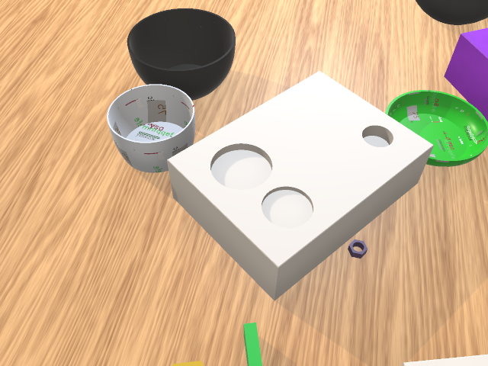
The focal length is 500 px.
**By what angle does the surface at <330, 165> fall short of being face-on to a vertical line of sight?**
0 deg

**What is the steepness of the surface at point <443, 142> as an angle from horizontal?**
0 deg

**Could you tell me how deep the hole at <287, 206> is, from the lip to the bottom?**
4 mm

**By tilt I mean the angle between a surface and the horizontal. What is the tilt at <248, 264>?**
90 deg

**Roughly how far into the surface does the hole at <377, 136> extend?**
12 mm

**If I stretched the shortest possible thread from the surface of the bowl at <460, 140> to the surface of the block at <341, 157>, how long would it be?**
4 mm

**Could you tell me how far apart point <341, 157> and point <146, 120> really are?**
202 mm

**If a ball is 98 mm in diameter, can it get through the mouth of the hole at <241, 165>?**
no

